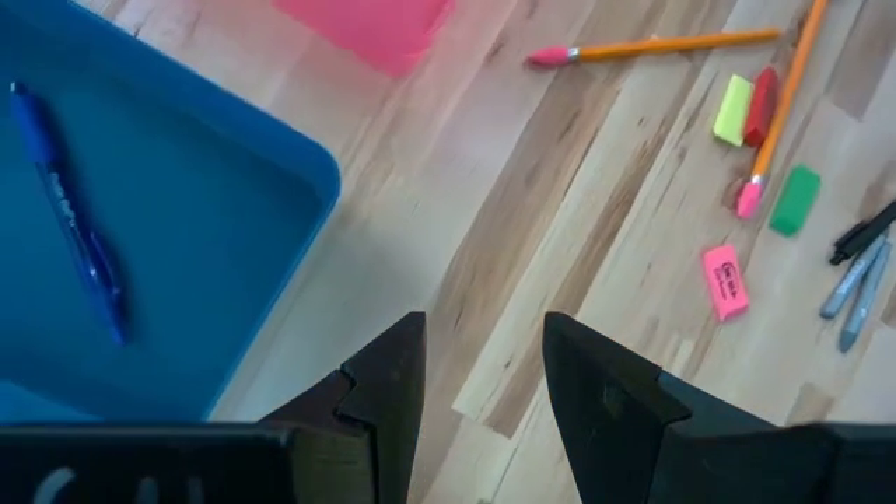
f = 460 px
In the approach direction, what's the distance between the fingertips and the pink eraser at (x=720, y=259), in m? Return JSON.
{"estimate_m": 0.194}

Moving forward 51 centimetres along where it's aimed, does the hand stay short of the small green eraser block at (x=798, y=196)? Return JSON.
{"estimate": false}

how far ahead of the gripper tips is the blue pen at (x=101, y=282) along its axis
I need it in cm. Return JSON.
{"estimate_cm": 11.7}

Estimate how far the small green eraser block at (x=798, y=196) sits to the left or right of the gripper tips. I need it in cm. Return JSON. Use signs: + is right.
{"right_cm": 23.8}

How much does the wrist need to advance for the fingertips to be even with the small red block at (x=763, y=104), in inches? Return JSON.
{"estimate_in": 9.0}

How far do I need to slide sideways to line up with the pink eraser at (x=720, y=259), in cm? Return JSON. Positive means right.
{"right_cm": 17.4}

